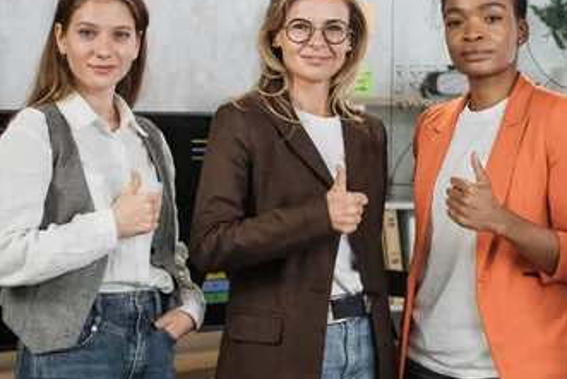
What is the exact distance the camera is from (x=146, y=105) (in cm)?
529

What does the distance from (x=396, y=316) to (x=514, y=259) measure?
205cm

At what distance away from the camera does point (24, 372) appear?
7.44 feet

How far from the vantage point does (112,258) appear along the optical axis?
7.62ft

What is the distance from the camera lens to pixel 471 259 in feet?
7.80

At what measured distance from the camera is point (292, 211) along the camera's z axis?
225cm

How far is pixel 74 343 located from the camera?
7.34 feet

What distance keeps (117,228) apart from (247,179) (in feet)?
0.91

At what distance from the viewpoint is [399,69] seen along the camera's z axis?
4005 mm

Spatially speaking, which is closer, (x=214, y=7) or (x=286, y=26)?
(x=286, y=26)

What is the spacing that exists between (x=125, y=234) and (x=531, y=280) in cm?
79

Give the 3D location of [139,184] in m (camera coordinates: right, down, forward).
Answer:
(-0.28, -0.01, 2.34)

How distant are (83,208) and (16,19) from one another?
3028 mm

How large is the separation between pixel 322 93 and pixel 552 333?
0.67 m

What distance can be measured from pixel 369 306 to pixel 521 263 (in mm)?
314

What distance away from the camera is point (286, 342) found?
228 centimetres

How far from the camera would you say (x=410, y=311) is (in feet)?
7.96

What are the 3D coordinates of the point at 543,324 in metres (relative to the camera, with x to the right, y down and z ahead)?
(0.51, 0.27, 2.33)

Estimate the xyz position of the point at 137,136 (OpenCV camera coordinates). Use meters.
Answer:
(-0.30, -0.11, 2.50)

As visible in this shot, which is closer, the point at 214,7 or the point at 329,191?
the point at 329,191
